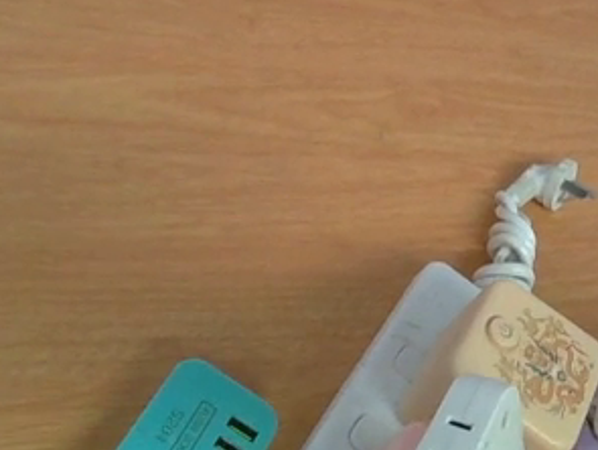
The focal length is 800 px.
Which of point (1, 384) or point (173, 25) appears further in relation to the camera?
point (173, 25)

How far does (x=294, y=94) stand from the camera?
469 mm

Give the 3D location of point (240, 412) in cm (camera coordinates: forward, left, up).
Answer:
(32.8, 2.3, -7.4)

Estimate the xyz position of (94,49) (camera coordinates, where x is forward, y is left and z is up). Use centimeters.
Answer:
(44.1, 11.4, 9.8)

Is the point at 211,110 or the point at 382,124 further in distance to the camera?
the point at 382,124

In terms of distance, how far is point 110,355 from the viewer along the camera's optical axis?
1.162ft

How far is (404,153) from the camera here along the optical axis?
0.471m

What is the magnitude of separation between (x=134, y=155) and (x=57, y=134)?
0.039m

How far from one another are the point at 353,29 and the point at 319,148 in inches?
4.34

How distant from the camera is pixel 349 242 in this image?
0.425 meters

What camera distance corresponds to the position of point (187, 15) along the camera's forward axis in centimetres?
47.6

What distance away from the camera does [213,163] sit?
0.424 metres

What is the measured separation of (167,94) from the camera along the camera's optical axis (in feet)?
1.443

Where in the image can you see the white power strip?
[369, 442]

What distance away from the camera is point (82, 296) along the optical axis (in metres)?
0.364

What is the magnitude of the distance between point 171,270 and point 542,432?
18.2cm

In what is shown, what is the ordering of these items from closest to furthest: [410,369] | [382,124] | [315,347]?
[410,369] < [315,347] < [382,124]

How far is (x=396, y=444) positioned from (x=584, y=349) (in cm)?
9.5
